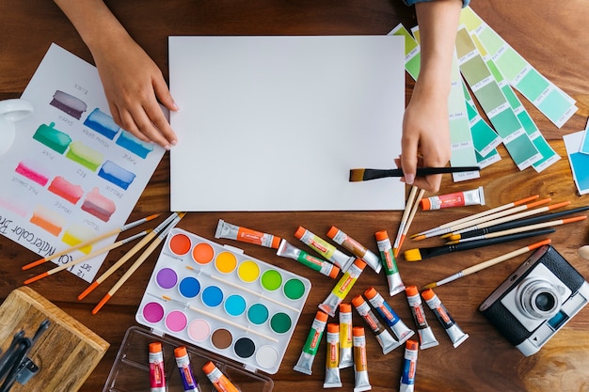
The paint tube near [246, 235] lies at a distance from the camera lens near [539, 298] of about 38 cm.
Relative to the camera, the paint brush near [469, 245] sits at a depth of 106 cm.
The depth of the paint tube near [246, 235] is 105 cm.
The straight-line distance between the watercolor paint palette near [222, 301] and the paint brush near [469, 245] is 33 cm.
